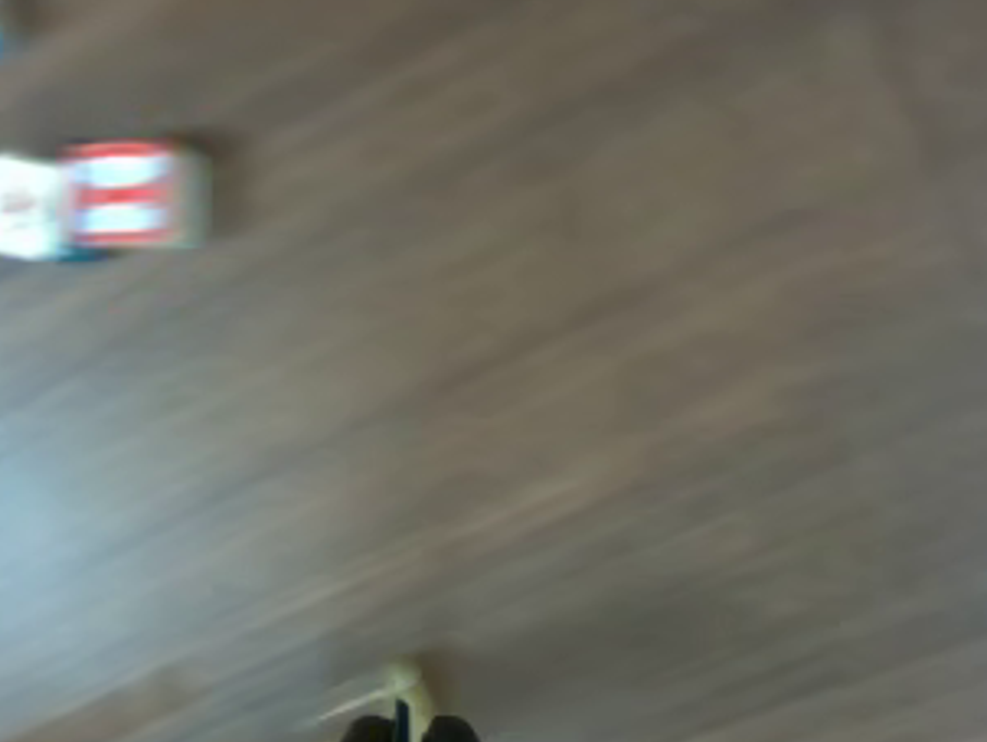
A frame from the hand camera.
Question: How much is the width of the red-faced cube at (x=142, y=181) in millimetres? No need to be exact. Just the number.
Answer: 41

